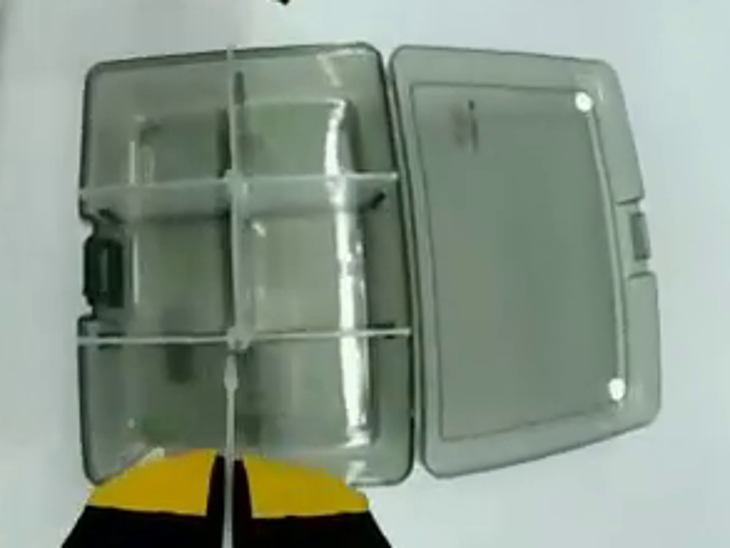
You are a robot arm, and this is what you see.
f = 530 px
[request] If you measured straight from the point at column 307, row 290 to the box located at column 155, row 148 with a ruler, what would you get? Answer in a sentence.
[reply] Going straight from the point at column 307, row 290 to the box located at column 155, row 148 covers 9.2 centimeters.
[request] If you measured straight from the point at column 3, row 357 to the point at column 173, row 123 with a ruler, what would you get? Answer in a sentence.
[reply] Going straight from the point at column 3, row 357 to the point at column 173, row 123 covers 13.6 centimeters.
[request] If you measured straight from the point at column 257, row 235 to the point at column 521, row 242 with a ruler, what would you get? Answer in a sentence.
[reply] Going straight from the point at column 257, row 235 to the point at column 521, row 242 covers 11.0 centimeters.
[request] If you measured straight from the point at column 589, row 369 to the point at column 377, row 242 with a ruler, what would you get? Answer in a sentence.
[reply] Going straight from the point at column 589, row 369 to the point at column 377, row 242 covers 10.8 centimeters.
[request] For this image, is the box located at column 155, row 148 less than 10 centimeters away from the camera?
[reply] nope
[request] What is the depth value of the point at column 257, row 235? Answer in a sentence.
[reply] The camera sees the point at column 257, row 235 at a depth of 21.8 centimeters.
